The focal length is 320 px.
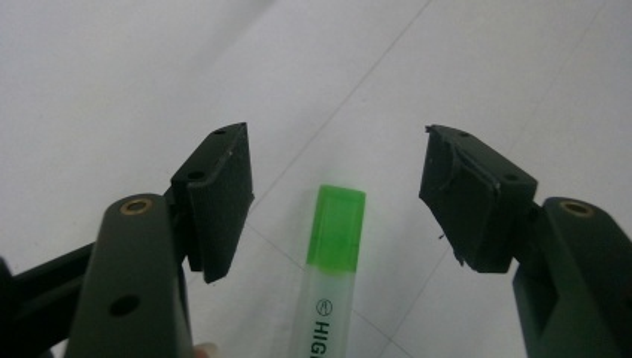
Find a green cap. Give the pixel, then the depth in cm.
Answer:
(333, 261), 15.0 cm

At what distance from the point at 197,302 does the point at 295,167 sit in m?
0.082

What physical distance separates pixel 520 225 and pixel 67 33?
0.240 m

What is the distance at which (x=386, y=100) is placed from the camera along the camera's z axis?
187 mm

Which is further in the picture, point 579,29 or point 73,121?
point 579,29

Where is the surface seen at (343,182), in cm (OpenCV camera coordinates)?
(1.6, 0.2, 17.4)

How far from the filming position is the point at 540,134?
18.5 centimetres

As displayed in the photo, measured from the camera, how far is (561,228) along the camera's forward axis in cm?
6.7

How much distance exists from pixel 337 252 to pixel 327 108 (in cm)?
8.2

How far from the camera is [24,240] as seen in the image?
154mm

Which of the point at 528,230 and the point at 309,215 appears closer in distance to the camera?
the point at 528,230

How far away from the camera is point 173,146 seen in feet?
0.564

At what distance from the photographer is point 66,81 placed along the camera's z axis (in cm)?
17.7

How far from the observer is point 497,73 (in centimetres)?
19.2

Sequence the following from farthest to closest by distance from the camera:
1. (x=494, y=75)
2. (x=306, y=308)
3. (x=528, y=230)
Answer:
(x=494, y=75)
(x=306, y=308)
(x=528, y=230)

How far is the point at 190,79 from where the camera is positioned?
0.598 ft

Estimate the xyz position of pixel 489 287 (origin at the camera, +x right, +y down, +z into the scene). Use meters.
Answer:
(0.090, 0.056, 0.164)
